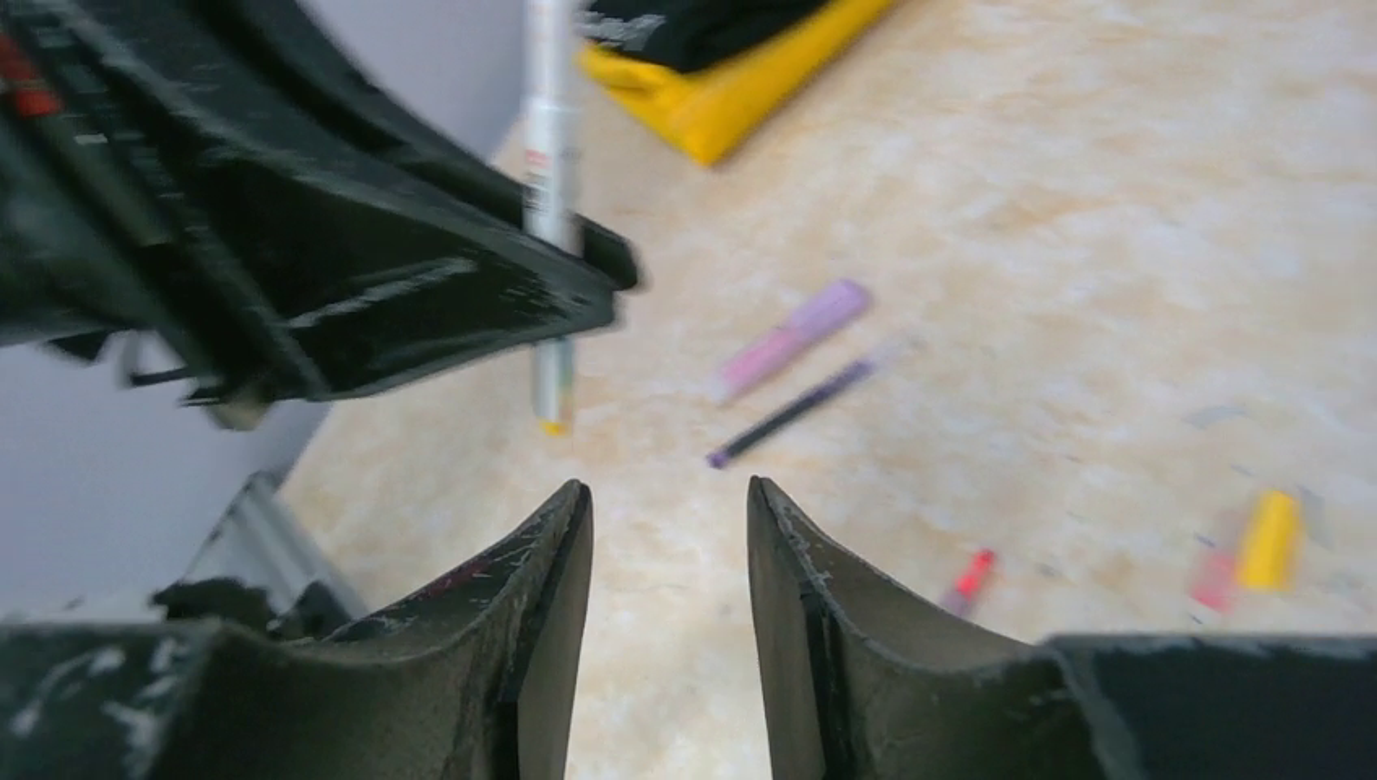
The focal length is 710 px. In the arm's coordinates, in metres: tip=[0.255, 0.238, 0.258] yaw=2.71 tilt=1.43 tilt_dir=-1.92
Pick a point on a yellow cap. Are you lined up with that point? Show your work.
Yellow cap: at (1273, 532)
Where the gripper would land if lowered vertically: (936, 668)
Error right in the image: about 0.144 m
Error up in the image: about 0.038 m
Image right, in the arm's axes = (cos(yaw), sin(yaw)) = (cos(2.71), sin(2.71)) = (-0.908, 0.418)
Image up, in the arm's axes = (-sin(yaw), cos(yaw)) = (-0.418, -0.908)
Move = error right * image right + error up * image up = 0.144 * (-0.908, 0.418) + 0.038 * (-0.418, -0.908) = (-0.147, 0.026) m
Target = tip + move = (0.255, 0.238) + (-0.147, 0.026) = (0.108, 0.264) m
Distance to move = sqrt((-0.147)^2 + 0.026^2) = 0.149 m
Lined up (within 0.02 m)? 0.149 >= 0.02, so no
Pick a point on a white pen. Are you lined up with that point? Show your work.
White pen: at (552, 114)
Where the gripper would land if lowered vertically: (936, 668)
Error right in the image: about -0.001 m
Error up in the image: about 0.067 m
Image right, in the arm's axes = (cos(yaw), sin(yaw)) = (cos(2.71), sin(2.71)) = (-0.908, 0.418)
Image up, in the arm's axes = (-sin(yaw), cos(yaw)) = (-0.418, -0.908)
Move = error right * image right + error up * image up = -0.001 * (-0.908, 0.418) + 0.067 * (-0.418, -0.908) = (-0.027, -0.061) m
Target = tip + move = (0.255, 0.238) + (-0.027, -0.061) = (0.228, 0.177) m
Distance to move = sqrt((-0.027)^2 + (-0.061)^2) = 0.067 m
Lined up (within 0.02 m)? 0.067 >= 0.02, so no
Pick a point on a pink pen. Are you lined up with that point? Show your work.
Pink pen: at (838, 304)
Where the gripper would land if lowered vertically: (936, 668)
Error right in the image: about -0.018 m
Error up in the image: about 0.211 m
Image right, in the arm's axes = (cos(yaw), sin(yaw)) = (cos(2.71), sin(2.71)) = (-0.908, 0.418)
Image up, in the arm's axes = (-sin(yaw), cos(yaw)) = (-0.418, -0.908)
Move = error right * image right + error up * image up = -0.018 * (-0.908, 0.418) + 0.211 * (-0.418, -0.908) = (-0.072, -0.199) m
Target = tip + move = (0.255, 0.238) + (-0.072, -0.199) = (0.183, 0.039) m
Distance to move = sqrt((-0.072)^2 + (-0.199)^2) = 0.212 m
Lined up (within 0.02 m)? 0.212 >= 0.02, so no
